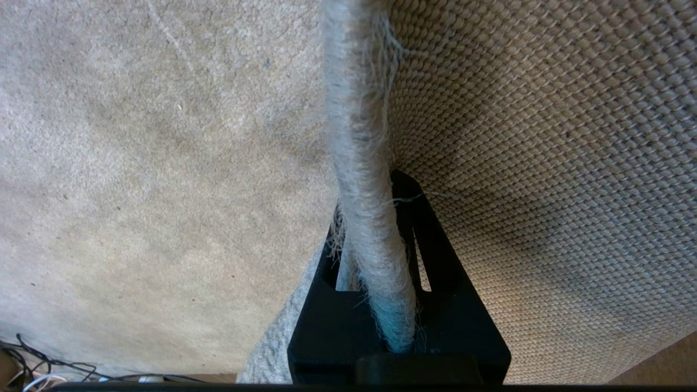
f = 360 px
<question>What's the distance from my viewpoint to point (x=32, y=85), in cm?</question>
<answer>26.0 centimetres</answer>
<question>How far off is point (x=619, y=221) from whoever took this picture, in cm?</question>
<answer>19.4 centimetres</answer>
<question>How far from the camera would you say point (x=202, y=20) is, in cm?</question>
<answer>19.9 centimetres</answer>
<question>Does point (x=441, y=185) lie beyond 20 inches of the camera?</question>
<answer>Nope</answer>
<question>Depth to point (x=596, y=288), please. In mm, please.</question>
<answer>226 millimetres</answer>
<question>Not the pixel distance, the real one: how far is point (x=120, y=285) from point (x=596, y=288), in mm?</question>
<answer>538 millimetres</answer>
